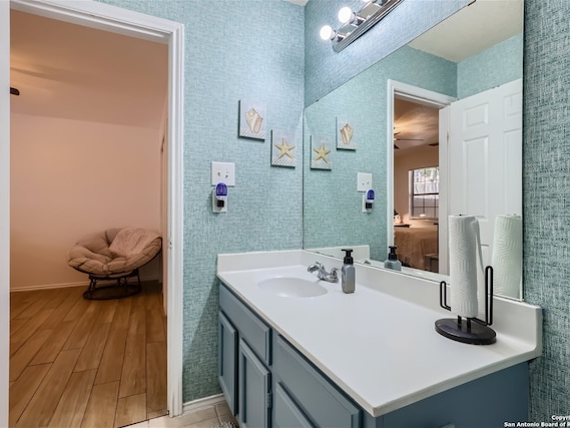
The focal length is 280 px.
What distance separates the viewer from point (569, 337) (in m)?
0.72

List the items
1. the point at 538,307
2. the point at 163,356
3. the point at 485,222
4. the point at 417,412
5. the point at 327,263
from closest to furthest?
the point at 417,412 → the point at 538,307 → the point at 485,222 → the point at 327,263 → the point at 163,356

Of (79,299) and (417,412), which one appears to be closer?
(417,412)

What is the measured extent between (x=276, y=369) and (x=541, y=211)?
2.95 ft

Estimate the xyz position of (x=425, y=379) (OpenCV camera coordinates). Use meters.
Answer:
(0.30, 0.35, 0.60)

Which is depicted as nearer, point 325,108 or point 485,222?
point 485,222

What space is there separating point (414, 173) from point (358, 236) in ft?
1.41

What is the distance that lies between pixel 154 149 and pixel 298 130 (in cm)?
352

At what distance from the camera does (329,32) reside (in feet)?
4.90

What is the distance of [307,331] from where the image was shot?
82cm

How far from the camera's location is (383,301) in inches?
44.5

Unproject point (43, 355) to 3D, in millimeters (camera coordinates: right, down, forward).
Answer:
(-1872, 1094, 2108)

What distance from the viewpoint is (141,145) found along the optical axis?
4.41 m

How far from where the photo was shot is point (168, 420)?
148 cm

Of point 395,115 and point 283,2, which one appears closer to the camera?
point 395,115

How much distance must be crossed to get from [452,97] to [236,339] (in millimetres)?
1330

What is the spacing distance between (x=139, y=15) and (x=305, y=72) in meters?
0.98

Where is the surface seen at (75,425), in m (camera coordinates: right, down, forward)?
(-1.10, 1.11, 1.43)

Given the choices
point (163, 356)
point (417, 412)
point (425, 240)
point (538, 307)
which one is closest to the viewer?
point (417, 412)

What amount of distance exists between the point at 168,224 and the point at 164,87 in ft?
7.48

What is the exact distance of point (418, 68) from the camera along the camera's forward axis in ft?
3.80

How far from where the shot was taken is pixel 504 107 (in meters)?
0.87

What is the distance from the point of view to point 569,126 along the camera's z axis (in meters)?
0.72
